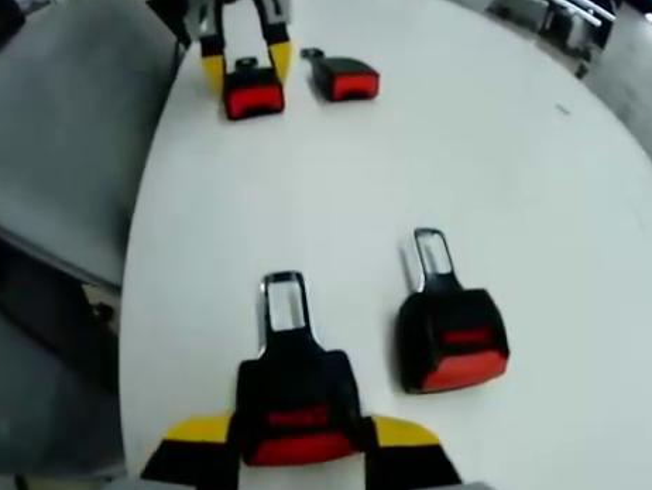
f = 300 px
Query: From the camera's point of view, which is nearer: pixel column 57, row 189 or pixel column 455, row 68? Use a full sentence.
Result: Looking at pixel column 57, row 189 and pixel column 455, row 68, the camera sits closer to pixel column 57, row 189.
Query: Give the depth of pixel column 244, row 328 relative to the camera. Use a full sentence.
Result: Pixel column 244, row 328 has a depth from the camera of 13.9cm.
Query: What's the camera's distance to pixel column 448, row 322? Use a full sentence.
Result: Relative to the camera, pixel column 448, row 322 sits at a depth of 11.8cm.
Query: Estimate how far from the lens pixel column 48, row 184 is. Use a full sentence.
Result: Relative to the camera, pixel column 48, row 184 sits at a depth of 11.8cm.
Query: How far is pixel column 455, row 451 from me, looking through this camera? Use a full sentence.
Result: The distance from the camera to pixel column 455, row 451 is 11.1cm.
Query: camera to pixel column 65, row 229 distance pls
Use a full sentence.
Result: Along the camera's viewing axis, pixel column 65, row 229 is 12.7cm out.
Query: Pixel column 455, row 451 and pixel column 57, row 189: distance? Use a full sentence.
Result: The estimated distance from pixel column 57, row 189 to pixel column 455, row 451 is 26.7cm.
